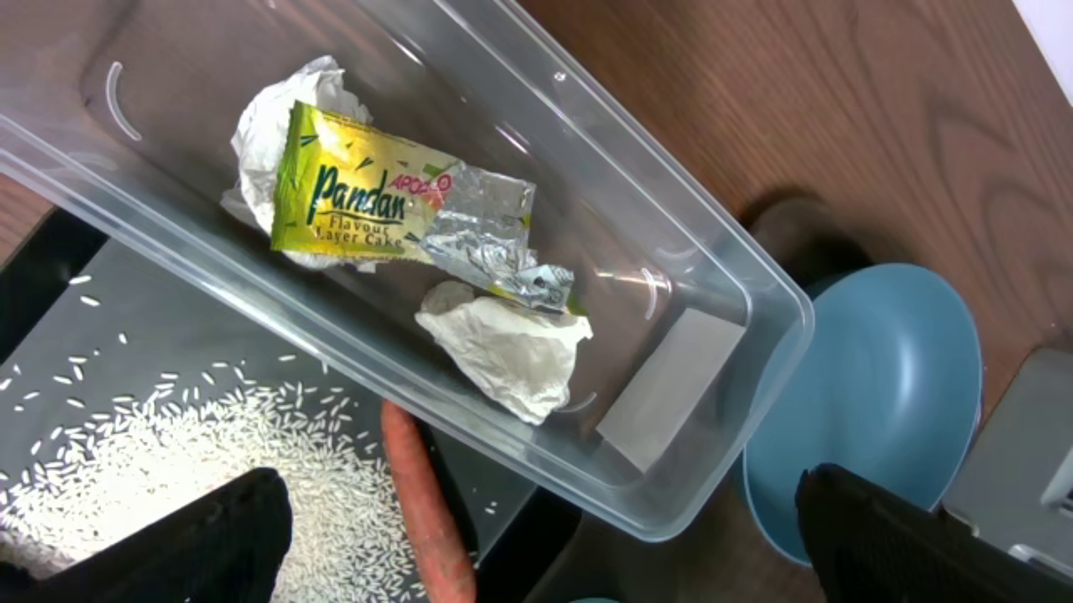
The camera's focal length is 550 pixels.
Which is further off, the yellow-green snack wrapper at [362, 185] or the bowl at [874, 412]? The bowl
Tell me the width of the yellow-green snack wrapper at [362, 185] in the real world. 6.6 cm
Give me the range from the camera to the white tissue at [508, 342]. 26.2 cm
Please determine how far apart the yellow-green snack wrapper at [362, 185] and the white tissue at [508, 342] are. 9.7 cm
